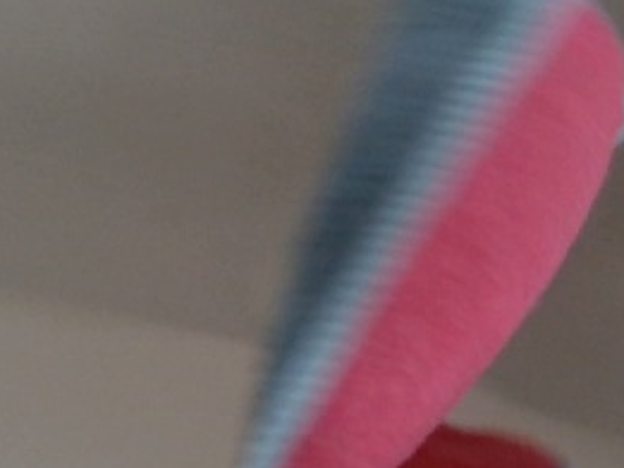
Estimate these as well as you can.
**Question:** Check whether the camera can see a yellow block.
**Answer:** no

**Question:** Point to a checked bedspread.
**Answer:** checked bedspread not found

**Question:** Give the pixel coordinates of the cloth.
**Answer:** (438, 237)

